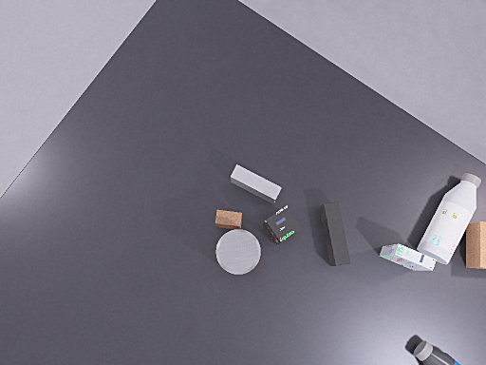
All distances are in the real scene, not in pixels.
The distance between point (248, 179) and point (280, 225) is 0.104 m.
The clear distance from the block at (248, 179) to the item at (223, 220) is 0.045 m.
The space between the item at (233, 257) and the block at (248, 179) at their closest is 0.069 m.
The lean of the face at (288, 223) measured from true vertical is 90°.
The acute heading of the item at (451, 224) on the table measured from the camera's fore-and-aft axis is 31°.
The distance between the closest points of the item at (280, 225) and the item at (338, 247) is 0.048 m.
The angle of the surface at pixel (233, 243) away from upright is 90°.
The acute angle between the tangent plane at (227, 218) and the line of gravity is 90°.
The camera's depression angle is 81°.
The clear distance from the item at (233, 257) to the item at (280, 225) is 0.027 m.
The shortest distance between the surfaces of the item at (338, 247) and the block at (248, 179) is 0.073 m.
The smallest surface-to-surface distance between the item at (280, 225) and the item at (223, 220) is 0.037 m.
